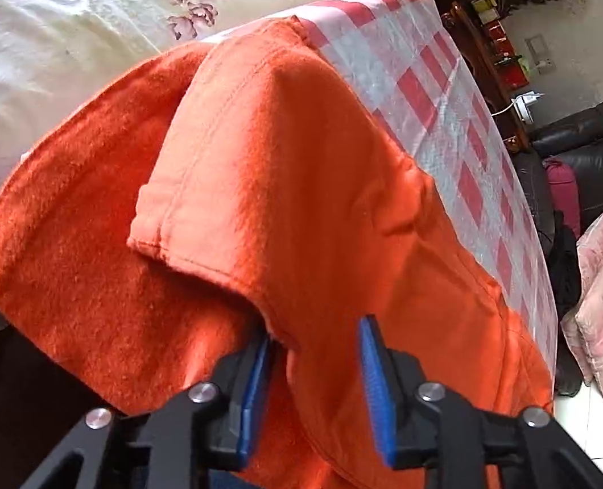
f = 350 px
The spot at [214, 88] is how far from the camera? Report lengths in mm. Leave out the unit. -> 116
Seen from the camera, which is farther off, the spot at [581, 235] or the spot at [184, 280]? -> spot at [581, 235]
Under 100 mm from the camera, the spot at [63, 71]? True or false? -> False
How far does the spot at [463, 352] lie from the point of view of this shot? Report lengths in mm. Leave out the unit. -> 198
